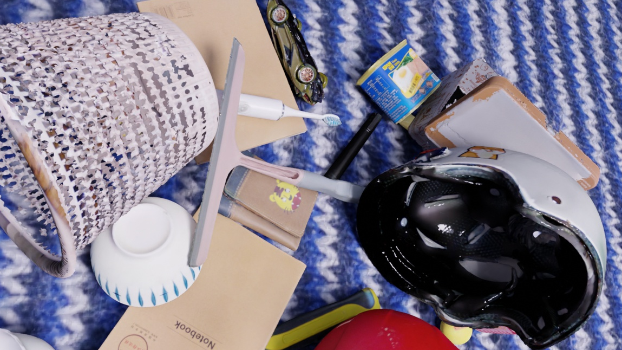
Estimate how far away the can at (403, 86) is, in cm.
70.2
